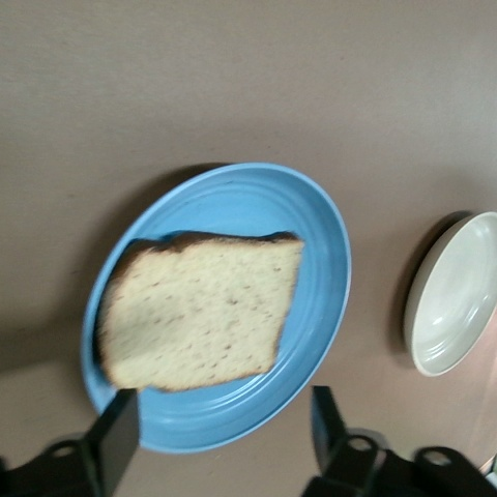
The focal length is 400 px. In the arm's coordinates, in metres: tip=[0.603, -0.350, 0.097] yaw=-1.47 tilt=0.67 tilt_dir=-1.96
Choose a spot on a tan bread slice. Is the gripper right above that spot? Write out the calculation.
Tan bread slice: pixel (197, 304)
Spot straight below the gripper: (152, 323)
Error right in the picture ≈ 0.028 m
Error up in the picture ≈ 0.003 m
Picture right, in the arm's axes = (cos(yaw), sin(yaw)) = (cos(-1.47), sin(-1.47)) = (0.101, -0.995)
Picture up, in the arm's axes = (-sin(yaw), cos(yaw)) = (0.995, 0.101)
Move = error right × picture right + error up × picture up = 0.028 × (0.101, -0.995) + 0.003 × (0.995, 0.101) = (0.006, -0.028) m
Target = tip + move = (0.603, -0.350) + (0.006, -0.028) = (0.609, -0.378) m
Distance to move = √(0.006² + (-0.028)²) = 0.029 m
Lined up (within 0.02 m)? 0.029 ≥ 0.02, so no
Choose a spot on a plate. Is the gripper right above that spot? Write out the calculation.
Plate: pixel (457, 289)
Spot straight below the gripper: (152, 323)
Error right in the picture ≈ 0.391 m
Error up in the picture ≈ -0.110 m (measured parallel to the ground, though from here the point appears above the landing spot)
Picture right, in the arm's axes = (cos(yaw), sin(yaw)) = (cos(-1.47), sin(-1.47)) = (0.101, -0.995)
Picture up, in the arm's axes = (-sin(yaw), cos(yaw)) = (0.995, 0.101)
Move = error right × picture right + error up × picture up = 0.391 × (0.101, -0.995) + (-0.110) × (0.995, 0.101) = (-0.070, -0.400) m
Target = tip + move = (0.603, -0.350) + (-0.070, -0.400) = (0.533, -0.750) m
Distance to move = √((-0.070)² + (-0.400)²) = 0.406 m
Lined up (within 0.02 m)? 0.406 ≥ 0.02, so no
